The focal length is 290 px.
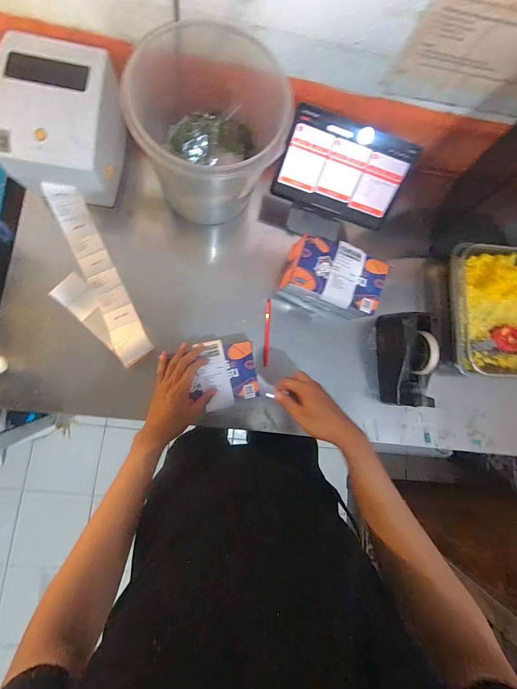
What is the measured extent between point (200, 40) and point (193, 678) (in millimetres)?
949

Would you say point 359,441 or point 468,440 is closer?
point 359,441

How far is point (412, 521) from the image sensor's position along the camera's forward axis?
0.419 meters

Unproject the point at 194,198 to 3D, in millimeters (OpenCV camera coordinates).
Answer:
(-135, -301, 564)

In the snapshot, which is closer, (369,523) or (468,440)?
(369,523)

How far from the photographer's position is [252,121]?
542 mm

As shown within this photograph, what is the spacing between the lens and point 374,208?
593mm

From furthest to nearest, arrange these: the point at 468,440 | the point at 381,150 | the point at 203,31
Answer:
the point at 468,440
the point at 381,150
the point at 203,31

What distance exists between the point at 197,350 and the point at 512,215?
0.826m

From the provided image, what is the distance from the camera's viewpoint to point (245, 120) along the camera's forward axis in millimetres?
542

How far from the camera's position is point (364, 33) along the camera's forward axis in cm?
43.6

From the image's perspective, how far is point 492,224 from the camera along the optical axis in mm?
793

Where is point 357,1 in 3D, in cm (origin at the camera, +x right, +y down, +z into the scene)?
(14.3, -50.6, 40.2)

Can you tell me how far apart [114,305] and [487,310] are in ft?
2.712

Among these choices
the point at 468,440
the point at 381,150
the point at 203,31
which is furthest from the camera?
the point at 468,440

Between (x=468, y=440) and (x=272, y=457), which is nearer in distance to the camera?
(x=272, y=457)

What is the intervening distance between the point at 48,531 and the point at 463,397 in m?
1.679

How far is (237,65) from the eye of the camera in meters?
0.466

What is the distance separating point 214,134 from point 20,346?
585mm

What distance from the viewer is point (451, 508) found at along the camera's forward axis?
816 mm

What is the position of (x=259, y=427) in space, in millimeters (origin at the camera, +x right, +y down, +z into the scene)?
(-2, 169, 632)

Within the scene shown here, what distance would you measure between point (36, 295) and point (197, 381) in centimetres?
38.1

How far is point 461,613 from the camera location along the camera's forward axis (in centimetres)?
36.9
